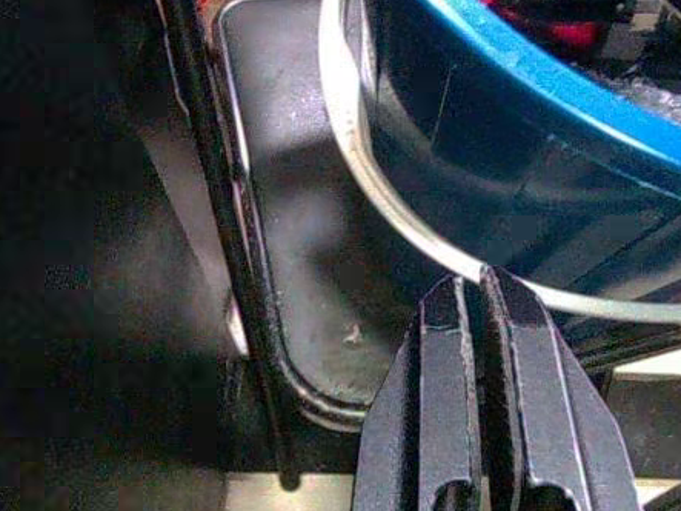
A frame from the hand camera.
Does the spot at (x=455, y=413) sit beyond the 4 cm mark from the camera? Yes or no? Yes.
